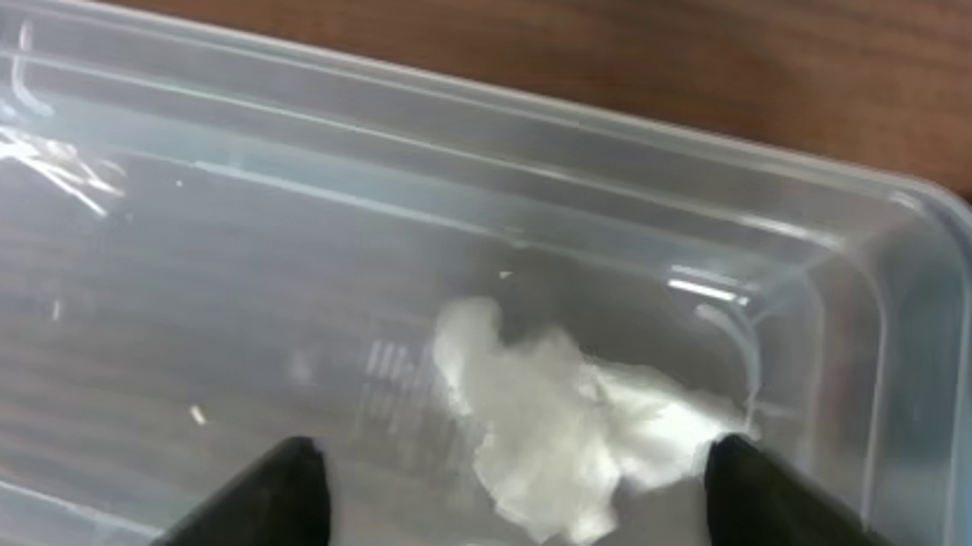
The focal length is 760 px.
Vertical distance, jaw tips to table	15.1 centimetres
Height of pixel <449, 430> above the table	0.0 centimetres
